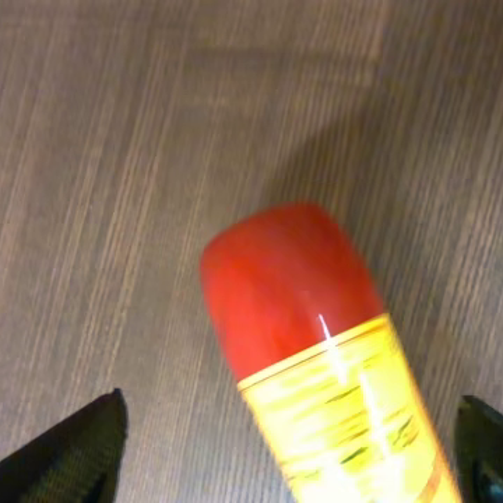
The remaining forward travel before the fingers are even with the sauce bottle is 4.7 centimetres.
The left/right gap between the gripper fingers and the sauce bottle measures 0.4 centimetres right.
